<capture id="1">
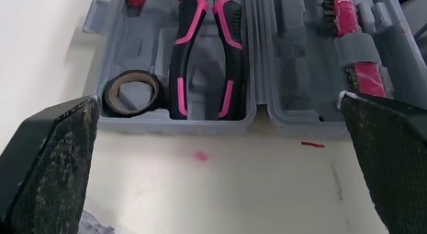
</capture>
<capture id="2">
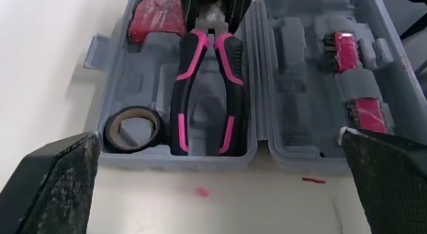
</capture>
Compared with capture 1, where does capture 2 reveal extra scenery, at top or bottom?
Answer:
Top
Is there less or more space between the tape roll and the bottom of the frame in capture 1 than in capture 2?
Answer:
More
